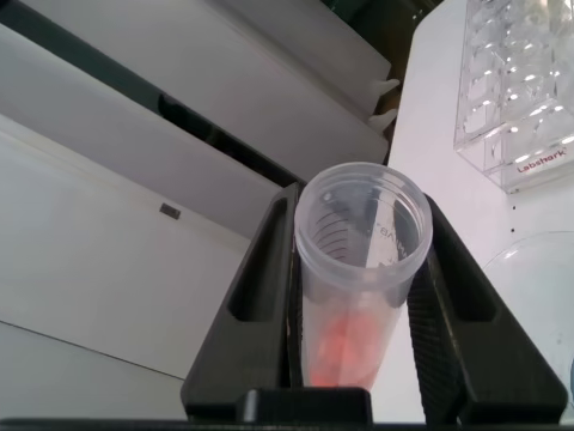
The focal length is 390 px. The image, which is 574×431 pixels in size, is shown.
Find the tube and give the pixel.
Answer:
[358, 281]

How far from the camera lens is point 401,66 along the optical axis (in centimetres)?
223.6

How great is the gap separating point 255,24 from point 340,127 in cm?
70.5

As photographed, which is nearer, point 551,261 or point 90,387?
point 551,261

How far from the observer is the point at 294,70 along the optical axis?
1.672 meters

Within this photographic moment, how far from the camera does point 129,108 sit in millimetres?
1034

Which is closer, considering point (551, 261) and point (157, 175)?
point (551, 261)

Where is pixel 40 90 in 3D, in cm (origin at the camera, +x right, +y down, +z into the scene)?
(-60.1, -30.6, 97.9)

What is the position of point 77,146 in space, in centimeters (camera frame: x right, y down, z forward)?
(-54.2, -17.9, 103.7)

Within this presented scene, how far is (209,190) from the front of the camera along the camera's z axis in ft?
3.724

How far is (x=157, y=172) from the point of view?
1.093 meters

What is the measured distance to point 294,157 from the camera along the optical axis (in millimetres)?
1661

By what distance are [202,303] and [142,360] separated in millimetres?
219

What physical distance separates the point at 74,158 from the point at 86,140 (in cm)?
24.1

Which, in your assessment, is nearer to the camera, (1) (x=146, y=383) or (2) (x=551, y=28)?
(2) (x=551, y=28)

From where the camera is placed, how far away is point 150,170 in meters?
1.086

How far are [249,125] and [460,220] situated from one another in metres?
1.320

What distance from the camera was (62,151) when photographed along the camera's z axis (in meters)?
0.816
